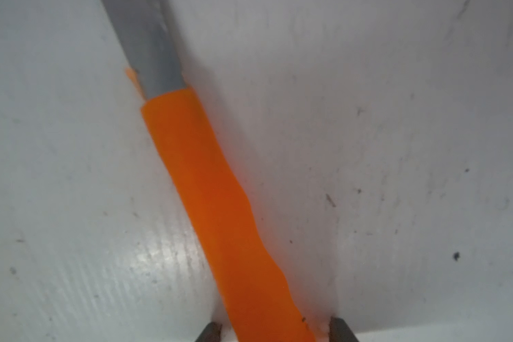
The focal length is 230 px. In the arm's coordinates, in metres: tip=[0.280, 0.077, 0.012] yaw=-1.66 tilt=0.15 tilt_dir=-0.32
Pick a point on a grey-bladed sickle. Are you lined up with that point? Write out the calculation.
Grey-bladed sickle: at (131, 4)
Where the gripper would land: (262, 329)
Gap right in the image ≈ -0.033 m
Gap up in the image ≈ 0.102 m
Image right, in the arm's axes = (cos(yaw), sin(yaw)) = (cos(-1.66), sin(-1.66)) = (-0.089, -0.996)
Image up, in the arm's axes = (-sin(yaw), cos(yaw)) = (0.996, -0.089)
Move = gap right × image right + gap up × image up = -0.033 × (-0.089, -0.996) + 0.102 × (0.996, -0.089) = (0.105, 0.024) m
Goal = tip + move = (0.280, 0.077) + (0.105, 0.024) = (0.385, 0.101) m
Length of the move = √(0.105² + 0.024²) = 0.108 m
Lined up (within 0.02 m)? 0.108 ≥ 0.02, so no
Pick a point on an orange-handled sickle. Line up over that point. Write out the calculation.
Orange-handled sickle: at (275, 336)
Where the gripper would land: (262, 329)
Gap right in the image ≈ 0.004 m
Gap up in the image ≈ 0.008 m, after correcting for the viewing angle (in raw pixels, the point is below the landing spot)
Image right, in the arm's axes = (cos(yaw), sin(yaw)) = (cos(-1.66), sin(-1.66)) = (-0.089, -0.996)
Image up, in the arm's axes = (-sin(yaw), cos(yaw)) = (0.996, -0.089)
Move = gap right × image right + gap up × image up = 0.004 × (-0.089, -0.996) + 0.008 × (0.996, -0.089) = (0.008, -0.005) m
Goal = tip + move = (0.280, 0.077) + (0.008, -0.005) = (0.288, 0.072) m
Length of the move = √(0.008² + (-0.005)²) = 0.009 m
Lined up before the move (within 0.02 m)? 0.009 < 0.02, so yes
